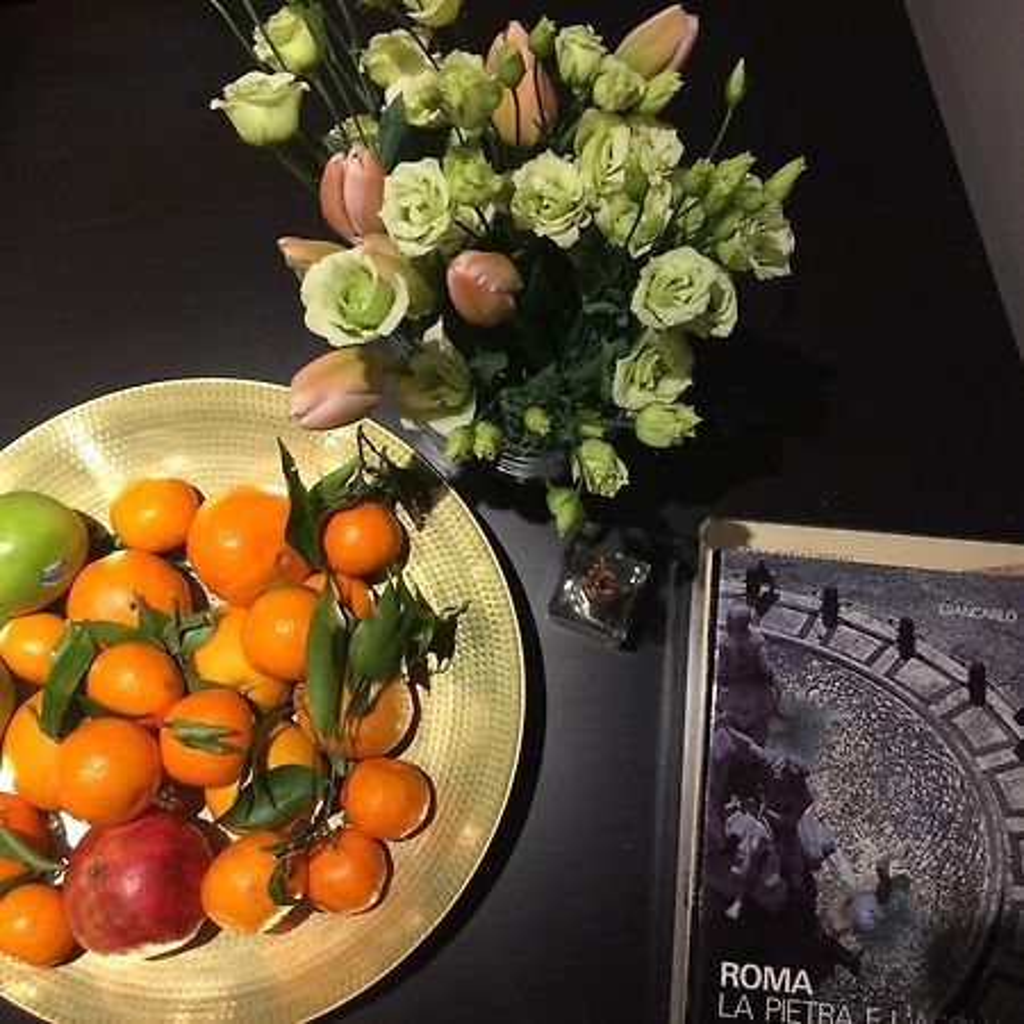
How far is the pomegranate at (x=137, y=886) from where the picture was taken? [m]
1.014
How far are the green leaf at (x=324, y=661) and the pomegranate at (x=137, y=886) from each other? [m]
0.160
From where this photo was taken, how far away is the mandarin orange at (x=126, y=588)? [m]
1.073
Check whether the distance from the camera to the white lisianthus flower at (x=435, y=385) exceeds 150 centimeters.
no
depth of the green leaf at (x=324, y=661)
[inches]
40.5
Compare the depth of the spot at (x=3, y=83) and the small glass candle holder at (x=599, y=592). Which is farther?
spot at (x=3, y=83)
